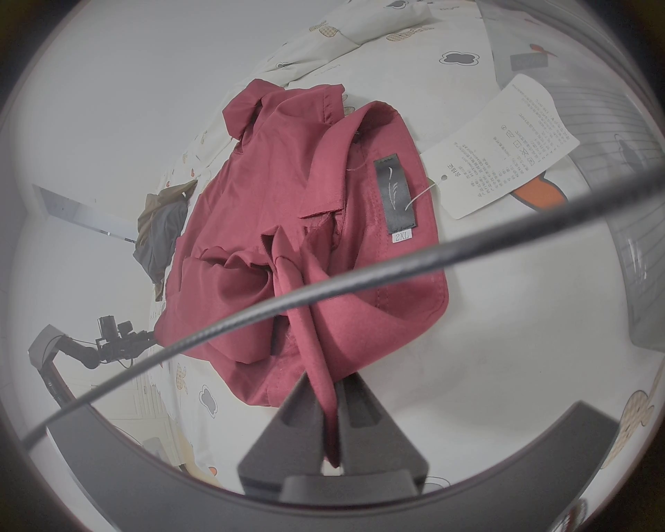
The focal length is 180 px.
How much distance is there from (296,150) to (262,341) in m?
0.16

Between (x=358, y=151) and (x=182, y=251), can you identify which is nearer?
(x=358, y=151)

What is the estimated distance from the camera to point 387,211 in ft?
0.33

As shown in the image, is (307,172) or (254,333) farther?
(307,172)

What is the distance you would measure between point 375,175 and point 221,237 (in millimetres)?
222

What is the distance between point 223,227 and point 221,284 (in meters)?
0.16

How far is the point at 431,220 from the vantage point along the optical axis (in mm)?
89

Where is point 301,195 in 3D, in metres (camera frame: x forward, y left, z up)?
(0.144, 0.025, 0.059)

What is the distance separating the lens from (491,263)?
0.230ft

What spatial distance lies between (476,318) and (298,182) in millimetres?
158

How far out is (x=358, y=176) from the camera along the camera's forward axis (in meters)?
0.11

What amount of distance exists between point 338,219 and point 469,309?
0.09 m

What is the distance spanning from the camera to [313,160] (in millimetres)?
135

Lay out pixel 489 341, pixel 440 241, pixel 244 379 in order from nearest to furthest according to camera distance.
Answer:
1. pixel 489 341
2. pixel 440 241
3. pixel 244 379

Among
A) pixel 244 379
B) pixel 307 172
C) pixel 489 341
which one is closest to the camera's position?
pixel 489 341

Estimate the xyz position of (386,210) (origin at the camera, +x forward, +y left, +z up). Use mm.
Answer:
(99, -32, 32)

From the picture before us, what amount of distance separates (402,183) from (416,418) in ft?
0.43

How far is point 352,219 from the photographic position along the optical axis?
0.11 m

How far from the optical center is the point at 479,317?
6.8cm

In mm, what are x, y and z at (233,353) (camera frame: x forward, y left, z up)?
(108, 68, -61)

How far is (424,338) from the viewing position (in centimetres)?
8.2

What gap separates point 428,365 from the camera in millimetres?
76

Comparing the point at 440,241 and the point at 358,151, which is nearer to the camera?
the point at 440,241
